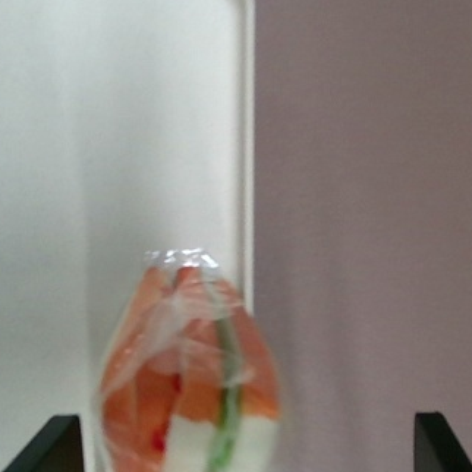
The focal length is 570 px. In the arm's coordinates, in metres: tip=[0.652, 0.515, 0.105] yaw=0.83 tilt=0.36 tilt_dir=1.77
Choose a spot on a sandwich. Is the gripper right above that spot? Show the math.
Sandwich: at (188, 386)
Going straight down, the gripper lands at: (246, 410)
Error right in the image ≈ -0.018 m
Error up in the image ≈ 0.008 m
Image right, in the arm's axes = (cos(yaw), sin(yaw)) = (cos(0.83), sin(0.83)) = (0.675, 0.738)
Image up, in the arm's axes = (-sin(yaw), cos(yaw)) = (-0.738, 0.675)
Move = error right × image right + error up × image up = -0.018 × (0.675, 0.738) + 0.008 × (-0.738, 0.675) = (-0.018, -0.008) m
Target = tip + move = (0.652, 0.515) + (-0.018, -0.008) = (0.634, 0.507) m
Length of the move = √((-0.018)² + (-0.008)²) = 0.01970 m
Lined up (within 0.02 m)? 0.01970 < 0.02, so yes
